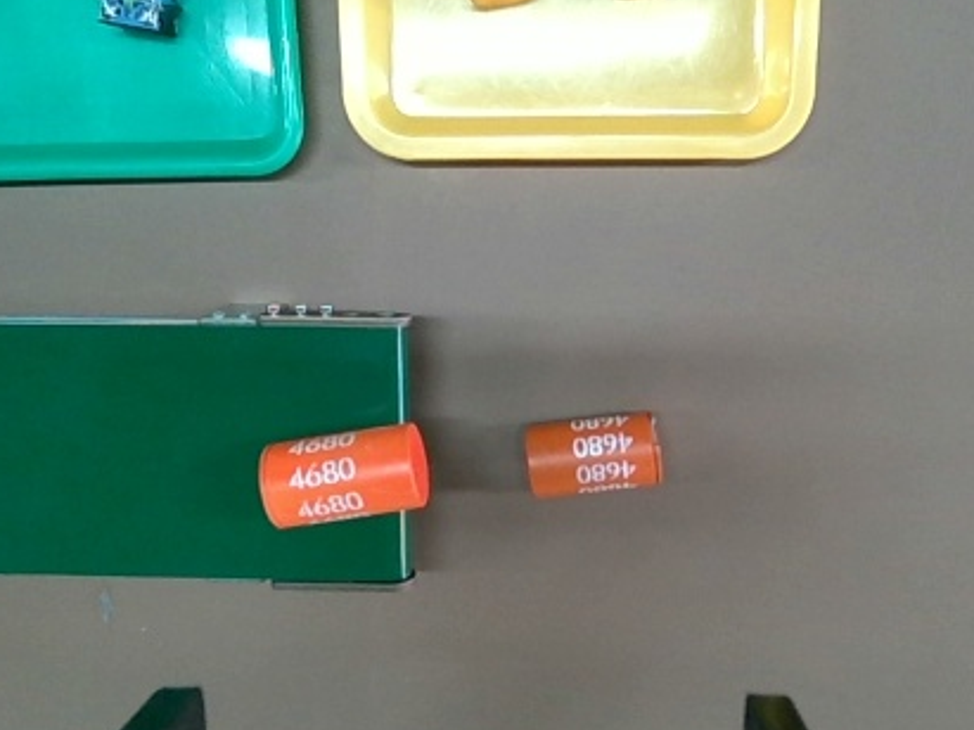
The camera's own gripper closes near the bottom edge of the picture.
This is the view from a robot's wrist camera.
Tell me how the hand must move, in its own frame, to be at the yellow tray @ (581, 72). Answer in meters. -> Right 0.037 meters, up 0.197 meters, forward 0.397 meters
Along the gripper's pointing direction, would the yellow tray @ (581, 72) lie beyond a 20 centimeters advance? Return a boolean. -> True
